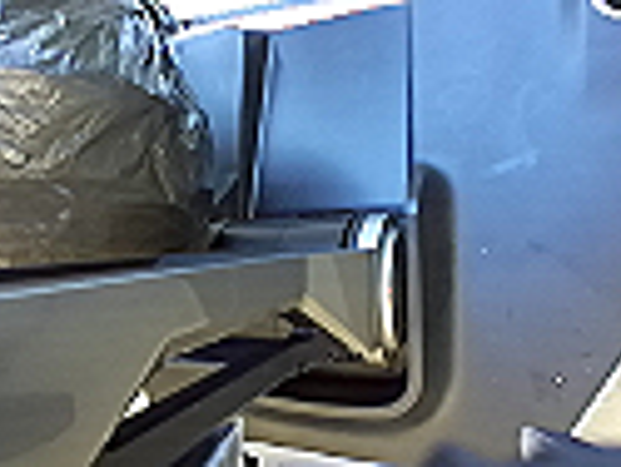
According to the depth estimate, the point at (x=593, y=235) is 0.369 m from the camera.
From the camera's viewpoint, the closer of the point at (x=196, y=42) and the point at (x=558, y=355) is the point at (x=558, y=355).
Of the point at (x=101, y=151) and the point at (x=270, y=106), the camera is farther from the point at (x=270, y=106).
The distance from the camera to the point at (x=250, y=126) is 0.541 m.
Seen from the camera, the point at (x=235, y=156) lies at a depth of 0.518 m.
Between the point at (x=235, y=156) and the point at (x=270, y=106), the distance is 0.076 m.
